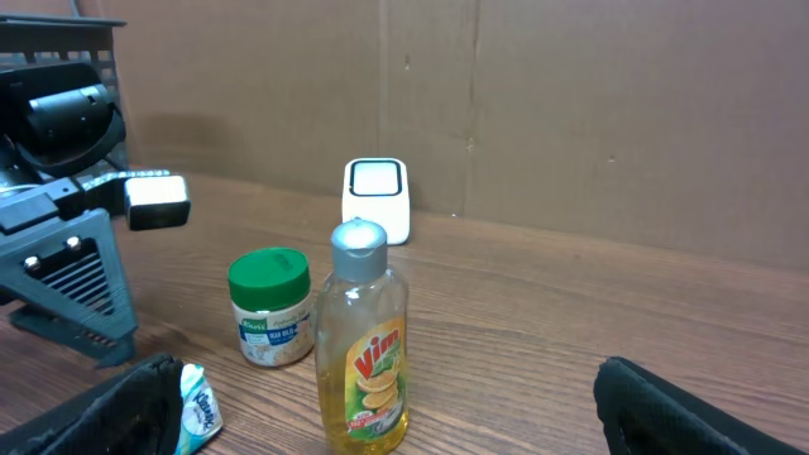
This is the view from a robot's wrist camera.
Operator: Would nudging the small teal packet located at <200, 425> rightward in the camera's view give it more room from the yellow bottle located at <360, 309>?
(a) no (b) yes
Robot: (a) no
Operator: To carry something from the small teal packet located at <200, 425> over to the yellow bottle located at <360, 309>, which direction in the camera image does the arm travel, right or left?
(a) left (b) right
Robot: (b) right
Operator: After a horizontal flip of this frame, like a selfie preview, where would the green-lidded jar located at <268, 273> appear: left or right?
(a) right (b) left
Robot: (a) right
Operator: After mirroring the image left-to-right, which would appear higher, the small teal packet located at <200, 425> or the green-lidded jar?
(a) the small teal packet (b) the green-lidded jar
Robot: (b) the green-lidded jar
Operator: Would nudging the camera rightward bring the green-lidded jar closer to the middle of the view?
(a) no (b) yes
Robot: (a) no
